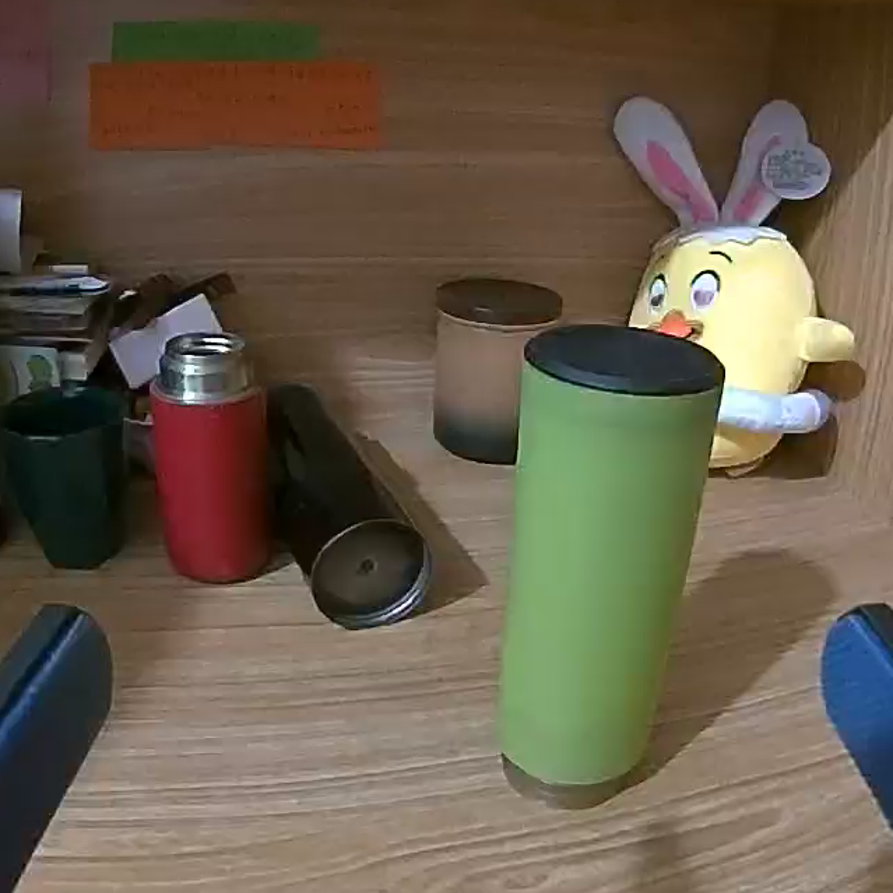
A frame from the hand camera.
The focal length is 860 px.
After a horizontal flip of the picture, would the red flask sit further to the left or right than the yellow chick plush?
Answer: right
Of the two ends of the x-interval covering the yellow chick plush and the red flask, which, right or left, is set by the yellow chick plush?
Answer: right
